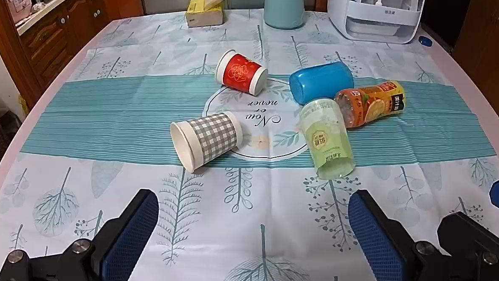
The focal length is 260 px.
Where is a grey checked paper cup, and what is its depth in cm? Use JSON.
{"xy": [203, 138], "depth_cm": 32.9}
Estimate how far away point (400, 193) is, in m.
0.325
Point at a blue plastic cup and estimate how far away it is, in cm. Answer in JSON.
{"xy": [320, 81], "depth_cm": 42.6}
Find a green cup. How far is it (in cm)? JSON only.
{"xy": [320, 119], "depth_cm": 35.0}
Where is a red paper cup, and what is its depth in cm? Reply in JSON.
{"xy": [241, 73], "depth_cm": 44.4}
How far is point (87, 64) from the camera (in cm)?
58.3
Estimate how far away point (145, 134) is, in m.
0.410
